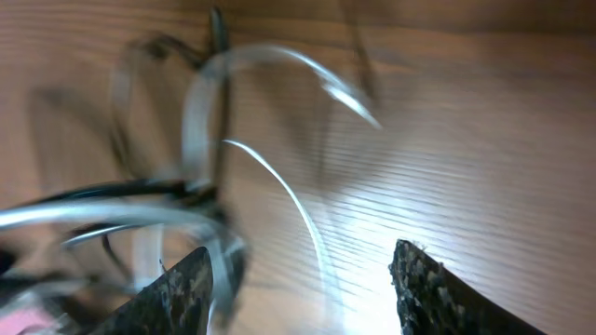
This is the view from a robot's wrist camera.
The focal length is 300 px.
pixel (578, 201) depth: 14.6 cm
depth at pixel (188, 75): 26.6 cm
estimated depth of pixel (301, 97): 21.3 cm
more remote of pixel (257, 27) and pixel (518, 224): pixel (257, 27)
